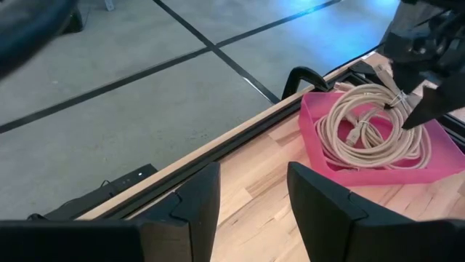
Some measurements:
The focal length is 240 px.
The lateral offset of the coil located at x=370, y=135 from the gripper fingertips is 25.3 centimetres to the right.
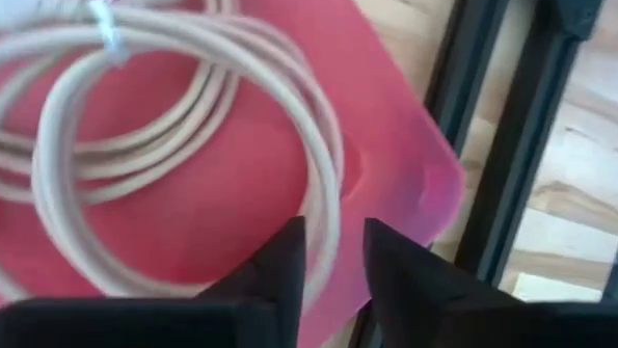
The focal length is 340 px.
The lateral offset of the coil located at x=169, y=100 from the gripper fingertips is 7.1 centimetres to the left.
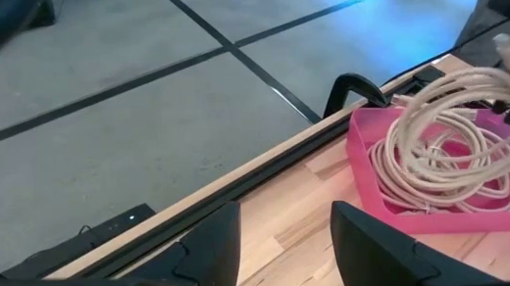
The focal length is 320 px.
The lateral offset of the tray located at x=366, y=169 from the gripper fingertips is 13.4 centimetres to the right.
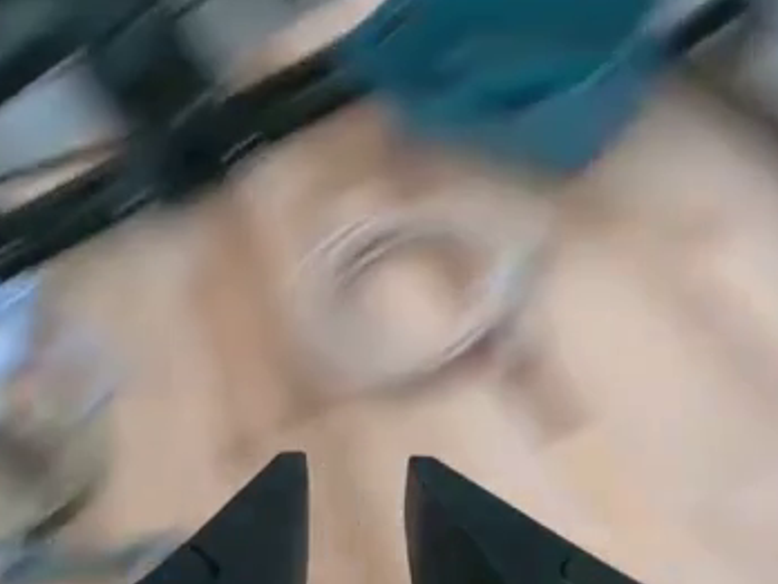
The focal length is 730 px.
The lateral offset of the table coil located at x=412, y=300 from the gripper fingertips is 7.2 centimetres to the right.
